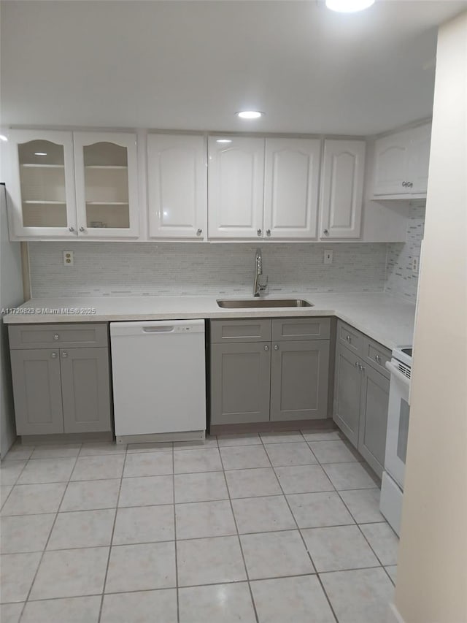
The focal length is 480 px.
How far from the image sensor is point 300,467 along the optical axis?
3029mm

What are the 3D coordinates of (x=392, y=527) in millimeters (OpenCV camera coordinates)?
(807, 1094, 2414)

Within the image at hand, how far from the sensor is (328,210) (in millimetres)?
3490

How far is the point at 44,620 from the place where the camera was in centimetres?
188

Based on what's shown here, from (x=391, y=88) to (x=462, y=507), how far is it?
1774 mm

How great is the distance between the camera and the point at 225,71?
1.95 m

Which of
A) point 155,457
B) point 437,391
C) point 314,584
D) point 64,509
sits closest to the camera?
point 437,391

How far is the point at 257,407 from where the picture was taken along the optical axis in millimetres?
3387

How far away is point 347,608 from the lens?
1.95 meters

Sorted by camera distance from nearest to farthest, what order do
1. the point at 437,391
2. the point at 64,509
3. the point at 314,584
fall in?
1. the point at 437,391
2. the point at 314,584
3. the point at 64,509

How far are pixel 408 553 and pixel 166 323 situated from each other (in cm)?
194

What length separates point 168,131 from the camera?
3.23 meters

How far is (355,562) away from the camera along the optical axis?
7.25 ft

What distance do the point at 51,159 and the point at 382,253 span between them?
103 inches

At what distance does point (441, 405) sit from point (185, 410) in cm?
204

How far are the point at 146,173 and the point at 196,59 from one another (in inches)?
60.5

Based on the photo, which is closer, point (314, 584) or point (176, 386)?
point (314, 584)

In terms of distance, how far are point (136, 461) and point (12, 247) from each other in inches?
66.8

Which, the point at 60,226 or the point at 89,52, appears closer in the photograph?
the point at 89,52

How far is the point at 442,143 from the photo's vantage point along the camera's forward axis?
152cm

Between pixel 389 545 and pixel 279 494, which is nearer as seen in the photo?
pixel 389 545

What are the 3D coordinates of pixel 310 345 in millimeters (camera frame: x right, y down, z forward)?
(541, 236, 3350)

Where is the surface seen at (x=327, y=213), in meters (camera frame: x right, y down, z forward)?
(0.69, -0.72, 3.49)
